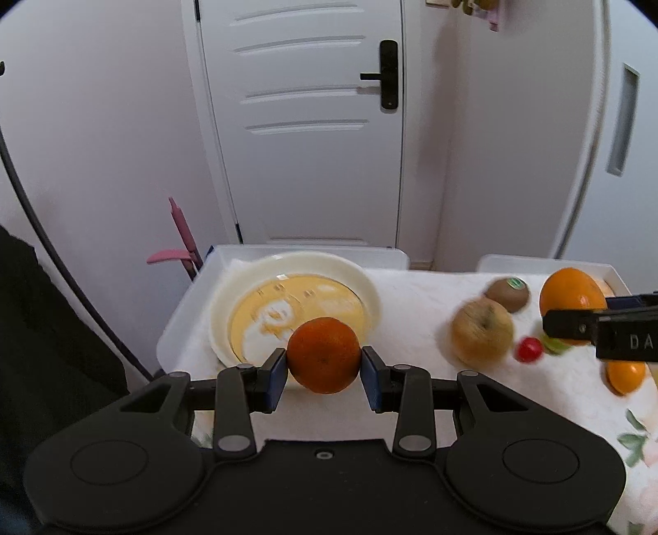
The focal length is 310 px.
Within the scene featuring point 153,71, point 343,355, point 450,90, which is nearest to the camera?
point 343,355

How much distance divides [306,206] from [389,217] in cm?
37.1

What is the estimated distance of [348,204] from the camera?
1301mm

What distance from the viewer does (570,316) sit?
0.417 ft

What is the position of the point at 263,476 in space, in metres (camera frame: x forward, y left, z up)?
(0.051, 0.012, -0.038)

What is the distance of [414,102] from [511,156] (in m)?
0.562

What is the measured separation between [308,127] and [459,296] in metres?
0.983

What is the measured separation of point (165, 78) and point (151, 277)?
2.338ft

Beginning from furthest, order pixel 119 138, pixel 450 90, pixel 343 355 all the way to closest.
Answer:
pixel 450 90
pixel 119 138
pixel 343 355

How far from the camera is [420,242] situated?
1.390m

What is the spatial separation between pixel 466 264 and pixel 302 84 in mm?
880

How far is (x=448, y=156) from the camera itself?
1088 millimetres

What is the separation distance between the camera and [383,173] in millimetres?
1185

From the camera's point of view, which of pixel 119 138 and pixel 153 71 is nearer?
pixel 119 138

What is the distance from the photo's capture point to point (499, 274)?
393 millimetres

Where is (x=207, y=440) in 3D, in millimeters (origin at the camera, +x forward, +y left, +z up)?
(248, 113, -148)

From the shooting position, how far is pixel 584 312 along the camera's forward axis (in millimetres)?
117

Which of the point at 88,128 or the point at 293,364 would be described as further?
the point at 88,128

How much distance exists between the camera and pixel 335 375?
13.3 cm

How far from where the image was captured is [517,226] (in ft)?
1.869

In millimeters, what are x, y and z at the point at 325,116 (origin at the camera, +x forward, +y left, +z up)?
(1051, 3, 642)

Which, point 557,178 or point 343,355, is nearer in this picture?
point 343,355

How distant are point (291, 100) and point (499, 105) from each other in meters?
0.764
